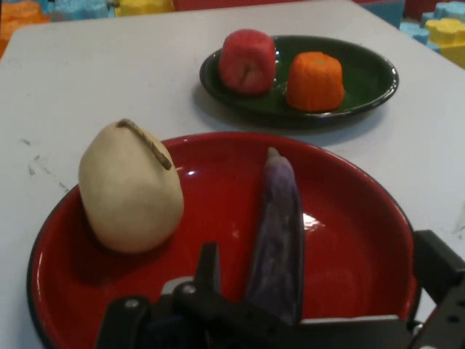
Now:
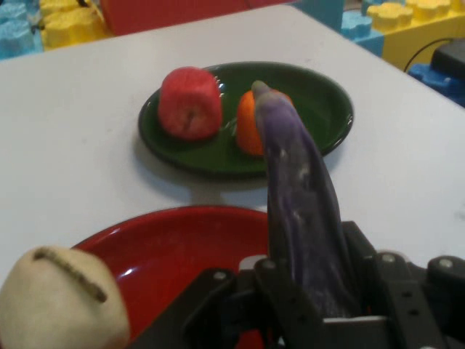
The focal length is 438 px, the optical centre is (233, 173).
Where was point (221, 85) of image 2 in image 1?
[277, 52]
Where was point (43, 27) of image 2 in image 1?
[117, 5]
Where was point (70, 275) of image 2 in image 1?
[144, 143]
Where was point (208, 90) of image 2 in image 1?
[266, 48]
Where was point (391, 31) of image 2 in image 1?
[447, 45]
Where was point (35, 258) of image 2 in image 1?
[117, 126]
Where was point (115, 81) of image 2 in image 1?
[181, 45]
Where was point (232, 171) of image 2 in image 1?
[280, 113]
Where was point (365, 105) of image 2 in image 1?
[410, 83]
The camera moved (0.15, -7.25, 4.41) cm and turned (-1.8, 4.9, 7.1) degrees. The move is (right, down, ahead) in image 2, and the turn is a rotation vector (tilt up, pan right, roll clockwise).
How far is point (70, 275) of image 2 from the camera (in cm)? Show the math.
Same point in image 1: (144, 143)
Lens distortion: small
Without the rotation = (144, 143) rotated by (1.8, -4.9, -7.1) degrees = (100, 142)
Parallax in y = 142 − 275 = -133 px
Pixels from centre = 142 − 173 = -31 px
Depth = (focal length × move down − pixels from centre × move ahead) / parallax = (438 × (-7.25) − (-31) × 4.41) / (-133) = (-3175.5 − (-136.71)) / (-133) = -3038.79 / (-133) = 22.8 cm
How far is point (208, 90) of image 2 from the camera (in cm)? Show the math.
Same point in image 1: (266, 48)
Lens distortion: small
Without the rotation = (266, 48) rotated by (1.8, -4.9, -7.1) degrees = (212, 32)
Parallax in y = 32 − 90 = -58 px
Pixels from centre = 32 − 173 = -141 px
Depth = (focal length × move down − pixels from centre × move ahead) / parallax = (438 × (-7.25) − (-141) × 4.41) / (-58) = (-3175.5 − (-621.81)) / (-58) = -2553.69 / (-58) = 44.0 cm
